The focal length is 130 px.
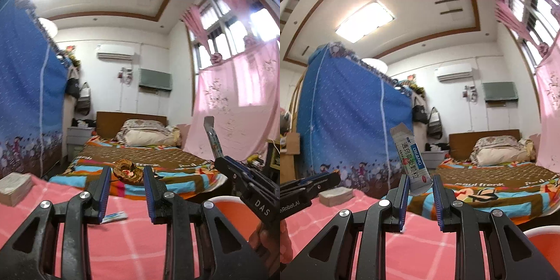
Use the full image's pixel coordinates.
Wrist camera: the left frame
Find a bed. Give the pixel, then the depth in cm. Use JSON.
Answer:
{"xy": [139, 159], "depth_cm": 131.4}

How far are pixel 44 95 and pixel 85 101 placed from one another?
4.629ft

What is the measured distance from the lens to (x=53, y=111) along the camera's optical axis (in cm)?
121.2

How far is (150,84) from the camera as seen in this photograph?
2567 mm

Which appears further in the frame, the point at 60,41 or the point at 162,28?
the point at 162,28

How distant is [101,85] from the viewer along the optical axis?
2450 mm

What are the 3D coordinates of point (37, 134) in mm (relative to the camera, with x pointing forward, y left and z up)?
(911, 892, 51)

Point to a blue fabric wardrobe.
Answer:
(10, 96)

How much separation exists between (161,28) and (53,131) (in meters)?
3.263

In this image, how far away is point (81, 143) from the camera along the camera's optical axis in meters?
2.000

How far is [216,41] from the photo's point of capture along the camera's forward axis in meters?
1.287

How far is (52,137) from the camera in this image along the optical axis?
123.6cm

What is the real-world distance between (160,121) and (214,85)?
142.8 centimetres

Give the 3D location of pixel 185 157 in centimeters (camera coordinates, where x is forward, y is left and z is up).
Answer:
(142.8, -51.4, -20.2)

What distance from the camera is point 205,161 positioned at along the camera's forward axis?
1.205m

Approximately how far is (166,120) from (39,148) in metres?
2.409

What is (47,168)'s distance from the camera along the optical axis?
1138mm

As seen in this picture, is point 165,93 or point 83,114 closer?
point 83,114

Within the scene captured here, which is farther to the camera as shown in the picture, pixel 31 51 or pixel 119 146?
pixel 119 146
